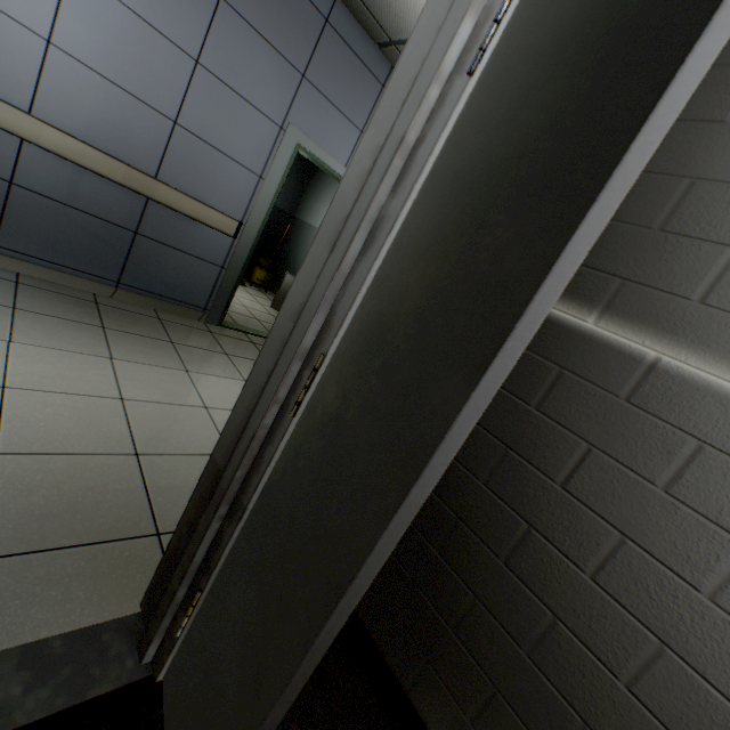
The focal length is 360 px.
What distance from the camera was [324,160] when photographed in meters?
3.89

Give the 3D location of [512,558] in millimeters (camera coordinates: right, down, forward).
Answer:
(500, 655, 1236)

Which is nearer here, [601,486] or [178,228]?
[601,486]

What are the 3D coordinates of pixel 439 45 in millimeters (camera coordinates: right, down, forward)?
(147, -629, 718)

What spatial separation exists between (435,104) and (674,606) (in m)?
1.36

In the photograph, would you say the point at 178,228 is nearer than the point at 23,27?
No

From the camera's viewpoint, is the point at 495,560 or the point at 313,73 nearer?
the point at 495,560

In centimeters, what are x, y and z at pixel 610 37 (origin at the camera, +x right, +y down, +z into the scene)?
(34, -45, 50)

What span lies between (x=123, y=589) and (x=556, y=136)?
170cm

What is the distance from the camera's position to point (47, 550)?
48.3 inches

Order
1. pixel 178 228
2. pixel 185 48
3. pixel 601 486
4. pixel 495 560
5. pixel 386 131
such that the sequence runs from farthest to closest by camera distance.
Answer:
pixel 178 228
pixel 185 48
pixel 495 560
pixel 601 486
pixel 386 131

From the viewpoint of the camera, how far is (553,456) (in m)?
1.21

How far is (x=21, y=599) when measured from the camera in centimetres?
108

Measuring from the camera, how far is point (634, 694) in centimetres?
98

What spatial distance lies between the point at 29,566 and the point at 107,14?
3442 millimetres

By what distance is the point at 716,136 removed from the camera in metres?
1.08

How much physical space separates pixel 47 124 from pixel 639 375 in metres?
3.82

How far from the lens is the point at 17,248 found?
112 inches

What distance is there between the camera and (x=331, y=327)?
2.71ft

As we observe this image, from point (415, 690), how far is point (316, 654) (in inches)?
41.2

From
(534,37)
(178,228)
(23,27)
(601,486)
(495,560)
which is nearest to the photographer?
(534,37)

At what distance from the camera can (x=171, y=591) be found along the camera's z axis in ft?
3.38

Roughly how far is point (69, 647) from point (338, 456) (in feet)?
3.44
